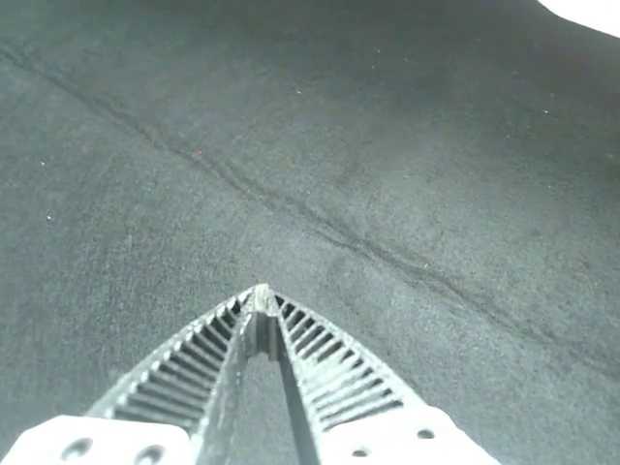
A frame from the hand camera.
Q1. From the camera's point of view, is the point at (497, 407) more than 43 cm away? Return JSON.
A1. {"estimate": false}

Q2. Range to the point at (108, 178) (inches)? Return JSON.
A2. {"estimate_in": 8.7}

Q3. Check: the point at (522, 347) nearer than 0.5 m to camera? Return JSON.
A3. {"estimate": true}

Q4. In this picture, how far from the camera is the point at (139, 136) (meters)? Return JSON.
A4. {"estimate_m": 0.239}

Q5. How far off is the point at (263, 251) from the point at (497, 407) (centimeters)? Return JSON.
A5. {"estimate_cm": 12.2}

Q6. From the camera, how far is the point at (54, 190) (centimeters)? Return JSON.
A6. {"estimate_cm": 21.5}

